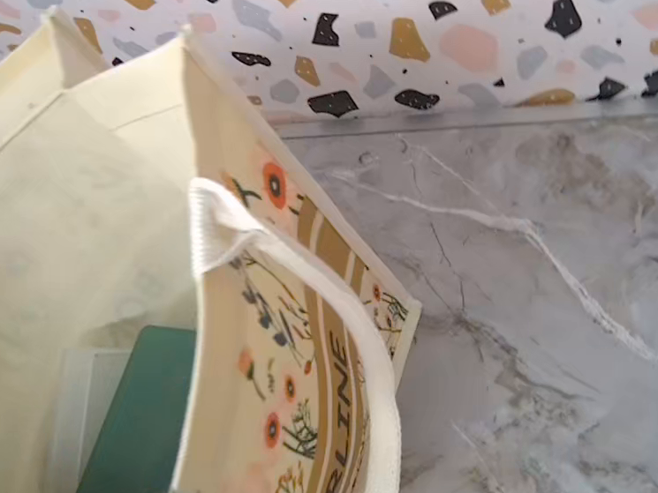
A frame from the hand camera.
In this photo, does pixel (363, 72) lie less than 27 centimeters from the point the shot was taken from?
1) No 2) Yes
1

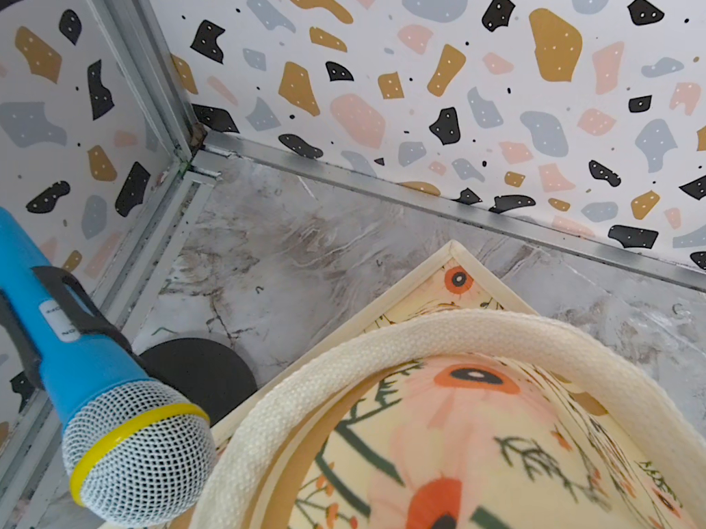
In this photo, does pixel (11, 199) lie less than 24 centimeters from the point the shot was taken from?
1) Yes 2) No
2

